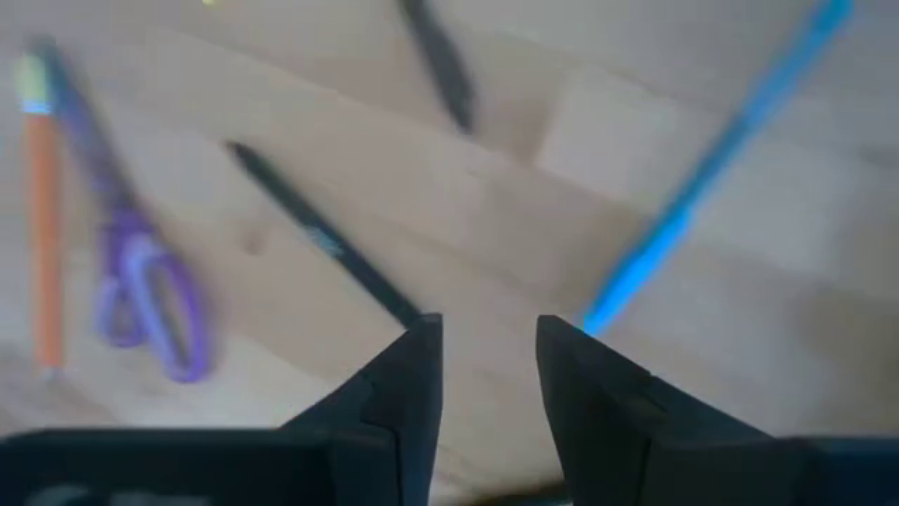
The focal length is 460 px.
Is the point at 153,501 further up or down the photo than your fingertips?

down

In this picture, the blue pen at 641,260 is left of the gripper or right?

right

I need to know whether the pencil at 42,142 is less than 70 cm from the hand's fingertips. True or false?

true

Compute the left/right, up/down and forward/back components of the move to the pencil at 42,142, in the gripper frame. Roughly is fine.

left by 25 cm, up by 2 cm, forward by 18 cm

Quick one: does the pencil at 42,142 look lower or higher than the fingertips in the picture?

higher

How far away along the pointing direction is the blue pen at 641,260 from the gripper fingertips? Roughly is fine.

8 cm

